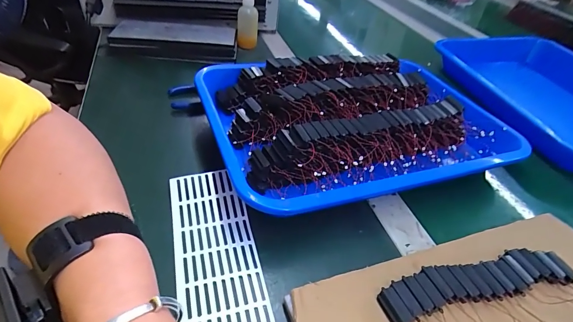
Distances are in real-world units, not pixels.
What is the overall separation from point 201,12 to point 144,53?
0.153m

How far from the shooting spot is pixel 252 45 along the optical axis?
635 millimetres

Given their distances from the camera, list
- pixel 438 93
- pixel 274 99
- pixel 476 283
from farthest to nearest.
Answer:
pixel 438 93
pixel 274 99
pixel 476 283

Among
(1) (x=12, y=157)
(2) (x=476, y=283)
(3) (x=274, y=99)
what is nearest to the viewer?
(1) (x=12, y=157)

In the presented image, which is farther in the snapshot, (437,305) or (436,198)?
(436,198)

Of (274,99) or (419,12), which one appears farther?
(419,12)

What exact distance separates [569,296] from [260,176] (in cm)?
27.0

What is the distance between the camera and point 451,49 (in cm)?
65.3

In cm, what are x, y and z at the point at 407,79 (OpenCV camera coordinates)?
(16.9, -11.4, 46.1)

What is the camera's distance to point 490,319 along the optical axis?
247mm

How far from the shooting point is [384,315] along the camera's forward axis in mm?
244

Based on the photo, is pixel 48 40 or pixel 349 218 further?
pixel 48 40

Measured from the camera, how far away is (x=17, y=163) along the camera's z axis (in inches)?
8.87

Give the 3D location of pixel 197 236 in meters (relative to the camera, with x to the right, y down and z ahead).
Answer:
(-0.081, 0.068, 0.298)

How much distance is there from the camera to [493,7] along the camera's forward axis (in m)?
1.239

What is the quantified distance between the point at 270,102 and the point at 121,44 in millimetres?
336

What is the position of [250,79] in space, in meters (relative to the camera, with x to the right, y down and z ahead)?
(-0.047, -0.106, 0.432)

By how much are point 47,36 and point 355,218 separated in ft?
4.260

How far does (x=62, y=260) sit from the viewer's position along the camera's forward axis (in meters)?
0.188

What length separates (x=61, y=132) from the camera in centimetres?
26.0

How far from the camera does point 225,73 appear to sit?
1.466 feet

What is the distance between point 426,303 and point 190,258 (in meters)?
0.190

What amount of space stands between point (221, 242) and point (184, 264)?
35mm
